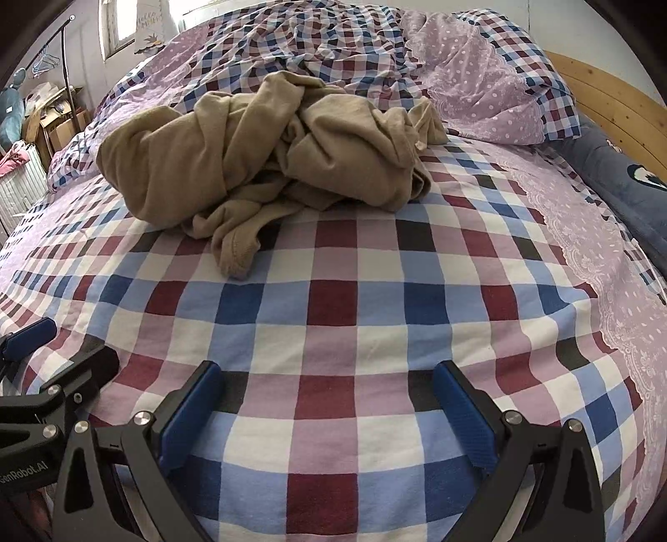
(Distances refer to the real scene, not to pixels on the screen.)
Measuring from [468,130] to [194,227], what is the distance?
1.483 feet

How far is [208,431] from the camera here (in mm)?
87

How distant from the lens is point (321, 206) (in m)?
0.16

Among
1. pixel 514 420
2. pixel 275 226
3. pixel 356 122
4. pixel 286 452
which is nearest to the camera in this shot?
pixel 514 420

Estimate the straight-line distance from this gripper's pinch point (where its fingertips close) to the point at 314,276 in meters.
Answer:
0.04

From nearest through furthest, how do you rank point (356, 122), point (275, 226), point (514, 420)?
point (514, 420) → point (356, 122) → point (275, 226)

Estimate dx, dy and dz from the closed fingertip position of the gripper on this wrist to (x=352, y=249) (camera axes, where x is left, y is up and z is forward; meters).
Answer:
(-0.012, 0.060, 0.017)

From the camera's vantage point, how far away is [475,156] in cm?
25.7

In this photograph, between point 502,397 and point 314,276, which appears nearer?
point 502,397

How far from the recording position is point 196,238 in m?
0.15

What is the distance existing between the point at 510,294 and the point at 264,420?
0.15 metres

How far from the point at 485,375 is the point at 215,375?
123mm

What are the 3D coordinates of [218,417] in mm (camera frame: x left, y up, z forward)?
(47, -54, 92)

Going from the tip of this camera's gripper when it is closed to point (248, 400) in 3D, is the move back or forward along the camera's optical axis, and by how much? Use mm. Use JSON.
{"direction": "back", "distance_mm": 32}

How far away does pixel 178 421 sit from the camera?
6.9cm

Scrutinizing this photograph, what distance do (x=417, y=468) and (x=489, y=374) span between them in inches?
2.22

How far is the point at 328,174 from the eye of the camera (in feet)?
0.42

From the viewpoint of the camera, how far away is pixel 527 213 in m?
0.18

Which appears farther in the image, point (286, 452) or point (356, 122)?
point (356, 122)

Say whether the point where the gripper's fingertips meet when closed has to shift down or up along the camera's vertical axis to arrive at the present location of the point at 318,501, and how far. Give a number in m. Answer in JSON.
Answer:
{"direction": "down", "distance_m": 0.039}

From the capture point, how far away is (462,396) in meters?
0.08

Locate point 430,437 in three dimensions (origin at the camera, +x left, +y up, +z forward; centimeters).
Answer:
(-4.0, -5.8, 8.3)

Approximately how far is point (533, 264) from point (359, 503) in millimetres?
186

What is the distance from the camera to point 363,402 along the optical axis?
0.313 feet

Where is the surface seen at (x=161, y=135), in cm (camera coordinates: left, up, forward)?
(10.8, 9.9, 11.5)

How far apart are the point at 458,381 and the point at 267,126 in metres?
0.16

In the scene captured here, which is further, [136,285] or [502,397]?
[136,285]
